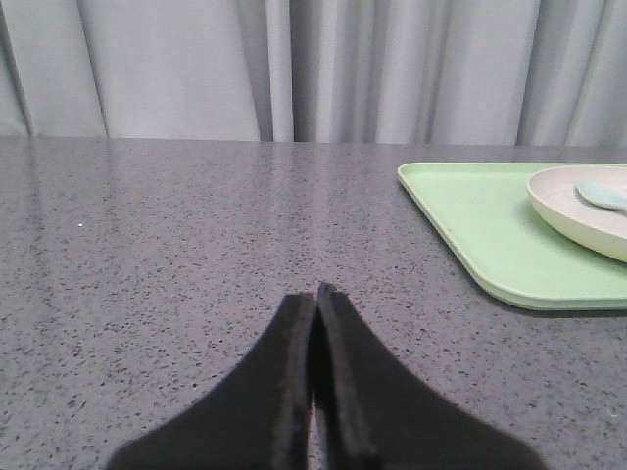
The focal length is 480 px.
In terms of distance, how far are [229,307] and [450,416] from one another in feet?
0.726

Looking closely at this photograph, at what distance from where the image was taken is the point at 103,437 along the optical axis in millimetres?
192

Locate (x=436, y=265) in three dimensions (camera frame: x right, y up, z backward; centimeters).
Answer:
(8.4, -3.6, -33.2)

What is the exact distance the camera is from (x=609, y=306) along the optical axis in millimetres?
278

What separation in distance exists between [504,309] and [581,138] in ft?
1.642

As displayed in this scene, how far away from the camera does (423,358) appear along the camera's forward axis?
0.790 feet

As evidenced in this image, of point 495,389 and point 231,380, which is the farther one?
point 495,389

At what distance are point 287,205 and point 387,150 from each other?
0.772 ft

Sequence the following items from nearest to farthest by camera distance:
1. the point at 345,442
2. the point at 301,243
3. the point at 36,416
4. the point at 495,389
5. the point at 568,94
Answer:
the point at 345,442 → the point at 36,416 → the point at 495,389 → the point at 301,243 → the point at 568,94

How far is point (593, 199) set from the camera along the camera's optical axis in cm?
43.0

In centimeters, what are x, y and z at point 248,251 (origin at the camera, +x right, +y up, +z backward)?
(-4.7, -2.7, -34.3)

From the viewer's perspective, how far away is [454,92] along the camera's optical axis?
650mm

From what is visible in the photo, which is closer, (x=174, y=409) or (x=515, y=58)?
(x=174, y=409)

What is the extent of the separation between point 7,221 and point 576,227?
0.425 m

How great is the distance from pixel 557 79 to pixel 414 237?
411mm

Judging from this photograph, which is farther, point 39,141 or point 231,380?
point 39,141

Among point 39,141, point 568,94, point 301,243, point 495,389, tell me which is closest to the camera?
point 495,389

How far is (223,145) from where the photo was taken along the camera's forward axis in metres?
0.609

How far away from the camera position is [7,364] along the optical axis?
0.228 m

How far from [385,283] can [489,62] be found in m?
0.445

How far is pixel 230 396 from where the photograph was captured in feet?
0.239

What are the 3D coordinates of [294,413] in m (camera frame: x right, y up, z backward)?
(-0.003, -0.029, -0.071)

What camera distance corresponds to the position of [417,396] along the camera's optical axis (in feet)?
0.238
